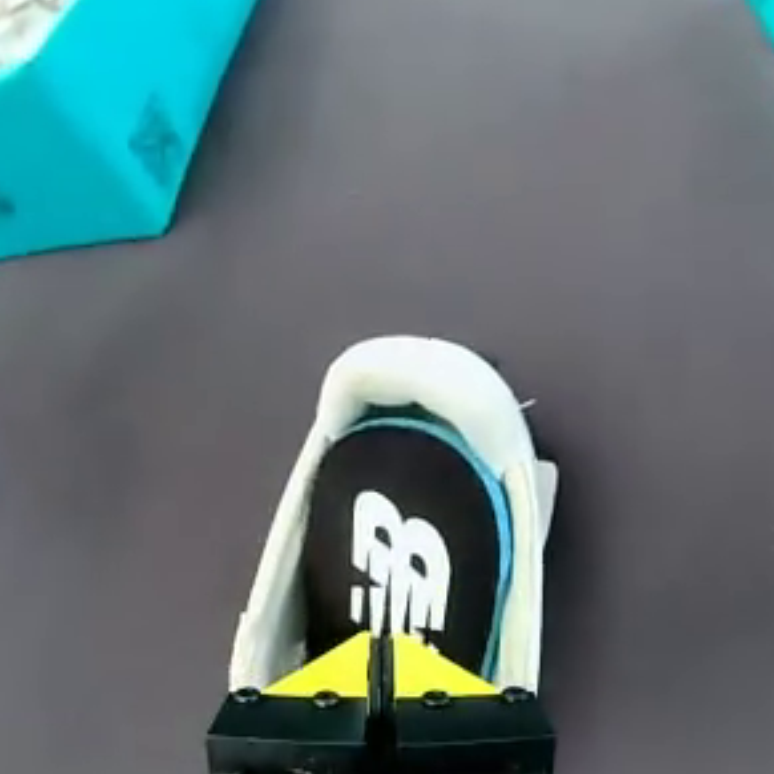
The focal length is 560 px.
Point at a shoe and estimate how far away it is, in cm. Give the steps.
Pixel: (413, 509)
Opposite edges: (278, 508), (543, 531)
Size in the image = √((543 - 278)² + (531 - 508)²) = 266 px
True size ≈ 7.1 cm
Depth = focal length × true size / size in the image = 560 × 7.1 / 266 = 14.9 cm
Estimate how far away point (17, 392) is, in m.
0.280
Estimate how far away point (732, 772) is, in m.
0.181
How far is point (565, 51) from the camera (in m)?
0.288
